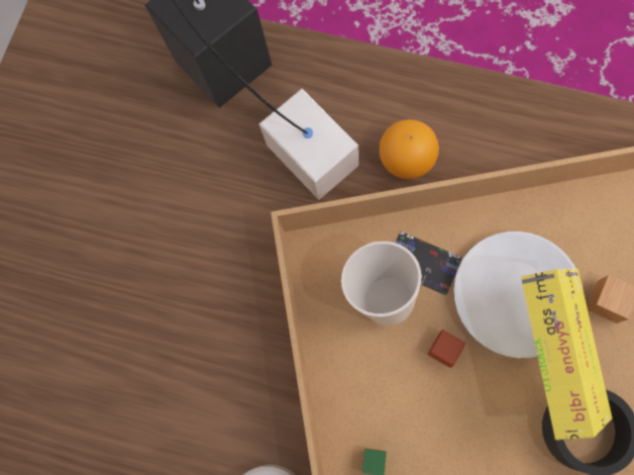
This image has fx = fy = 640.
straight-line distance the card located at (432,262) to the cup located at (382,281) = 7.4cm
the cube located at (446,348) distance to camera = 75.1cm
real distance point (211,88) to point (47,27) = 29.4cm
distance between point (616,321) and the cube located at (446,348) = 21.4cm
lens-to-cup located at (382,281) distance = 78.4cm
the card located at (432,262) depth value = 81.0cm
